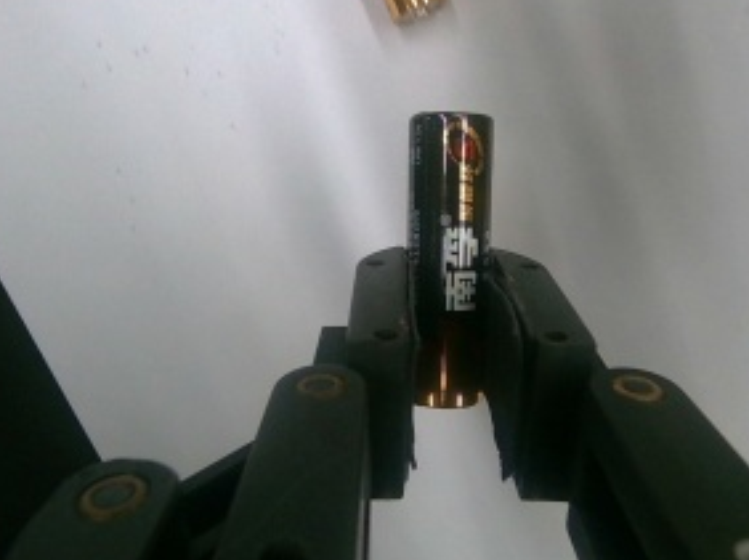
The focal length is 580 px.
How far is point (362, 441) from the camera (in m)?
0.064
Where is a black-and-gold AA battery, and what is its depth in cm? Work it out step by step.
Pixel: (450, 134)
Edge pixels: (450, 112), (450, 407)
Size in pixels = 407 - 112 = 295 px
Real size ≈ 5.2 cm
Depth = focal length * real size / size in pixels = 580 * 5.2 / 295 = 10.2 cm
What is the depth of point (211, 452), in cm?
16.4
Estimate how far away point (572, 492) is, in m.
0.080
